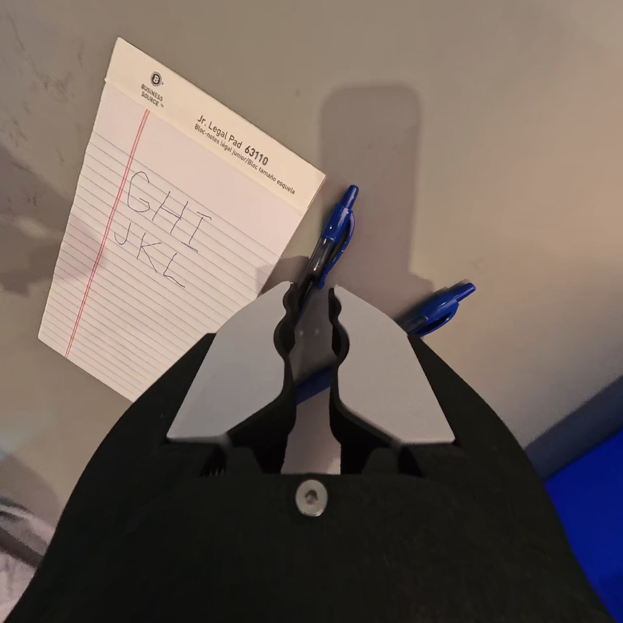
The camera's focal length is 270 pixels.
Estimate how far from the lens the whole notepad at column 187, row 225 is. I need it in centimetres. 16 cm
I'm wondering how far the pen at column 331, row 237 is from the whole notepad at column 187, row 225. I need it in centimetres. 9 cm
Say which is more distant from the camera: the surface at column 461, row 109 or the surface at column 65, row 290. The surface at column 65, row 290
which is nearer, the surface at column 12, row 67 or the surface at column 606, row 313 The surface at column 606, row 313
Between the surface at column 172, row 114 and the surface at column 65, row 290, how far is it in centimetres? 14 cm
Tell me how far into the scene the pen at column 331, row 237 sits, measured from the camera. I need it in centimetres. 14 cm
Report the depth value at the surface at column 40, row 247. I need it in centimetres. 19 cm
